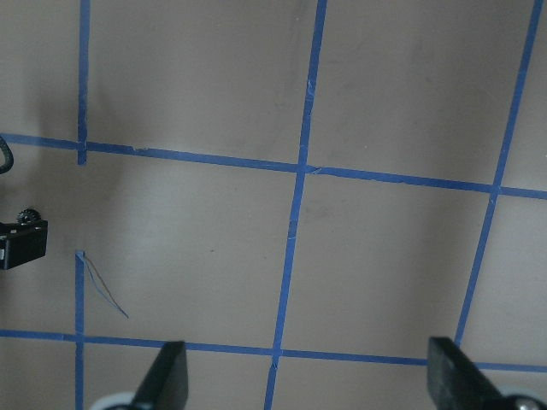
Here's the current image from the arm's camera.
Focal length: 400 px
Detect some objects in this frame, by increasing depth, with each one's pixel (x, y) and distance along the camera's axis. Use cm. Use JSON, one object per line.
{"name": "blue thread", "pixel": [83, 49], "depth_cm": 41.6}
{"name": "blue thread", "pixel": [88, 264], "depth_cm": 47.1}
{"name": "blue thread", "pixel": [293, 354], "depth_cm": 51.6}

